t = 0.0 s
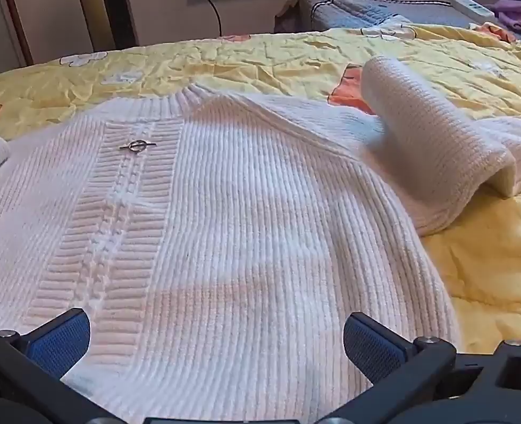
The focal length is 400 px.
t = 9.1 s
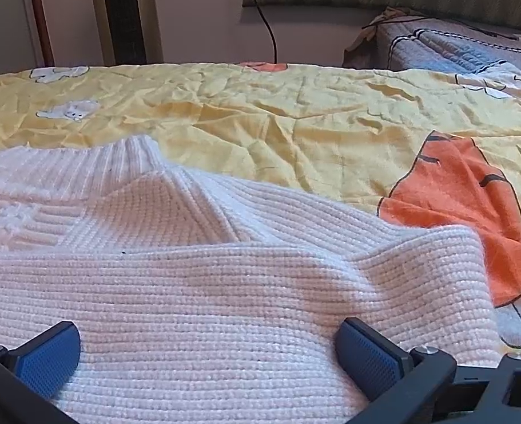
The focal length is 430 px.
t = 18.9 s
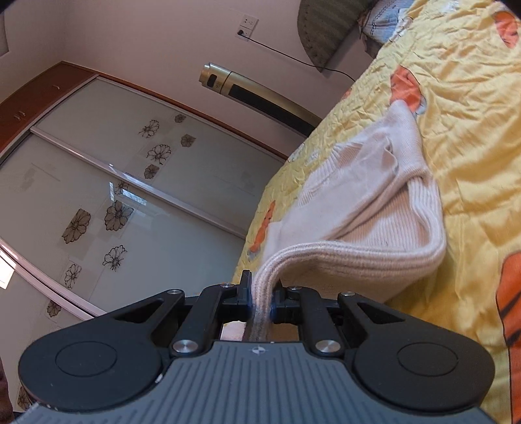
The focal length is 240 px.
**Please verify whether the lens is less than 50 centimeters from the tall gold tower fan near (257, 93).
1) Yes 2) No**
2

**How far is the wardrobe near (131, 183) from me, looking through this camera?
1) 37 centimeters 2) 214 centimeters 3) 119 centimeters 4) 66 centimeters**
3

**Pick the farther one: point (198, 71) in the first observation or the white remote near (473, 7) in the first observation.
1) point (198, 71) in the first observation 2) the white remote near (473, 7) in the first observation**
2

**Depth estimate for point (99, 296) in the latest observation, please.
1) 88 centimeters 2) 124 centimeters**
1

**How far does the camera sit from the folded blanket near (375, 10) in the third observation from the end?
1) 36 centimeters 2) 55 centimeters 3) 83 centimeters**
3

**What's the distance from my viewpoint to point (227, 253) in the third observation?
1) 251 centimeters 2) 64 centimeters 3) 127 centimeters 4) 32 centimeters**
3

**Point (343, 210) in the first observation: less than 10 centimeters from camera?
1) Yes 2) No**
2

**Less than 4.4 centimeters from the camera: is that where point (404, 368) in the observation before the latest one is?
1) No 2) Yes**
1

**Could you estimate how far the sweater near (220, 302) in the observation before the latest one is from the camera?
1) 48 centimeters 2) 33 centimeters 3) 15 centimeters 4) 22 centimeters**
3

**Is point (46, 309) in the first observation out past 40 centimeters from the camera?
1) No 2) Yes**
1

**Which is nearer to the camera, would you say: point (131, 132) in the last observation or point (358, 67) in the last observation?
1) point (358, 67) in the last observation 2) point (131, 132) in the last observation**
1

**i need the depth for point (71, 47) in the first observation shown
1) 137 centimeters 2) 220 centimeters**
1

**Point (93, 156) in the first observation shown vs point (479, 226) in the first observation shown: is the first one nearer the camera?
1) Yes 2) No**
2

